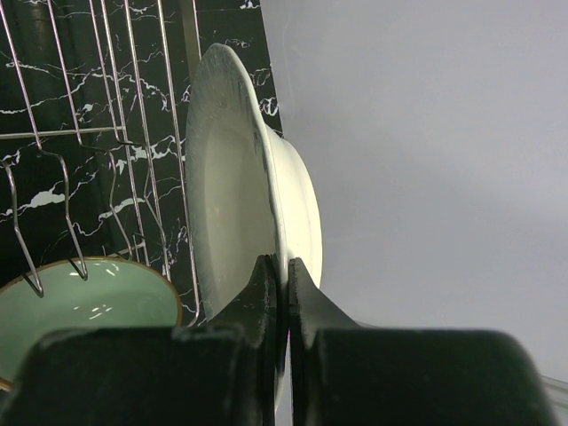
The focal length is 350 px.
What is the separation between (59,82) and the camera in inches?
10.94

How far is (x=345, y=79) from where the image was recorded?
1.498ft

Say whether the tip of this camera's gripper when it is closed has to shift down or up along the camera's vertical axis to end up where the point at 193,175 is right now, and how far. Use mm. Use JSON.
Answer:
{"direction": "up", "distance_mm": 47}

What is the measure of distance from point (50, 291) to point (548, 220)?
0.503 m

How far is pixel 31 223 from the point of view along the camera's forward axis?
0.896ft

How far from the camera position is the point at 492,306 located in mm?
495

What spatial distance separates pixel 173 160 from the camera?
1.248ft

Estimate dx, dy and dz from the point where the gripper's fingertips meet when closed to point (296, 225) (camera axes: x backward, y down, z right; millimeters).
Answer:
(11, -16, 5)

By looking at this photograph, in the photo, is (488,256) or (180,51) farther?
(488,256)

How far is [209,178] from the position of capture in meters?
0.227

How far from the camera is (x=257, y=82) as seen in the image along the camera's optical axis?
1.592 ft

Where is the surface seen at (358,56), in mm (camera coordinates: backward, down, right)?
(-433, -201, 89)

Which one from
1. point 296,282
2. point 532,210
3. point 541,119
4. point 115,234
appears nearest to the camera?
point 296,282

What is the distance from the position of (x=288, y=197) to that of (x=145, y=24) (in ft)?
0.982

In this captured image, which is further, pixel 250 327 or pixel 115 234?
pixel 115 234

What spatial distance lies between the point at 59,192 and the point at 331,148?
35.5cm

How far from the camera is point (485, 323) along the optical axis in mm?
514

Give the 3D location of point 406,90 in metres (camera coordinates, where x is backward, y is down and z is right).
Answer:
(-0.421, -0.154, 0.145)

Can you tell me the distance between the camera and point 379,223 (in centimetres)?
53.5

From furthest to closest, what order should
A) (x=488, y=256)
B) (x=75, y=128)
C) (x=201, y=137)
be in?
(x=488, y=256) → (x=75, y=128) → (x=201, y=137)

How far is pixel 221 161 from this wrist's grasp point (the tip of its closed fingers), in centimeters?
9.4

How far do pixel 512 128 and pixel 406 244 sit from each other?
0.213 meters

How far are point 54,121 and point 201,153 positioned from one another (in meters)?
0.149

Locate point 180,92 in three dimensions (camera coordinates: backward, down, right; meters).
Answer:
(-0.378, -0.135, -0.117)

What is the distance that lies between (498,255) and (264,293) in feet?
1.501

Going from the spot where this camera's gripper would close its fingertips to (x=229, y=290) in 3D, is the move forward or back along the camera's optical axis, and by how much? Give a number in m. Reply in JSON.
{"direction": "forward", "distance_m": 0.072}

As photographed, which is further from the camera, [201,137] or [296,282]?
[201,137]
